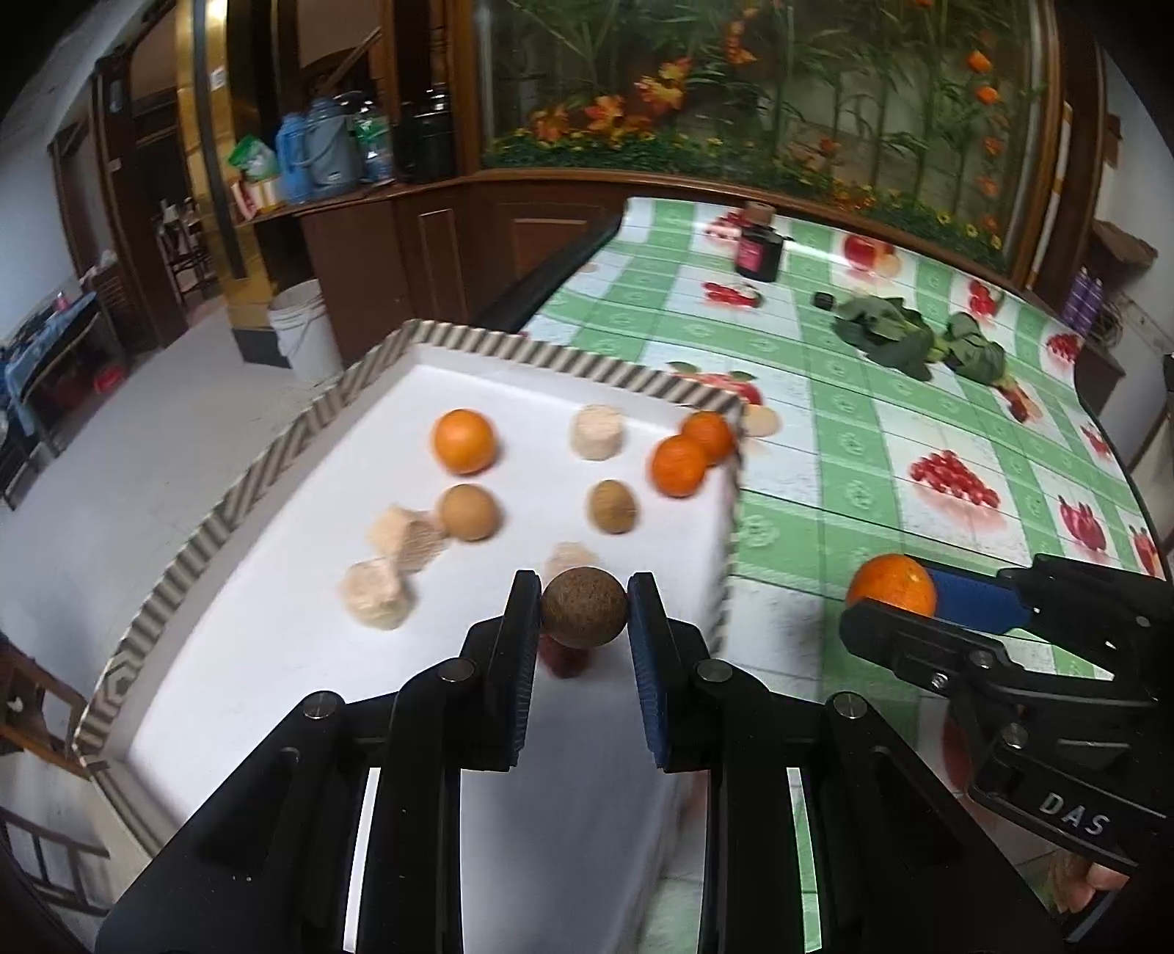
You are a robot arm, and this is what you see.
**Question:** Which of the white tray and the orange seen at (x=462, y=439) is at the greater distance from the camera?
**Answer:** The orange

**Question:** Which of the small round brown fruit seen at (x=585, y=601) and the cork lid is at the greater distance from the camera?
**Answer:** The cork lid

**Question:** What's the minimum gripper opening that fits around the orange seen at (x=462, y=439)? Report lengths in centimetres. Roughly is fine.
**Answer:** 3 centimeters

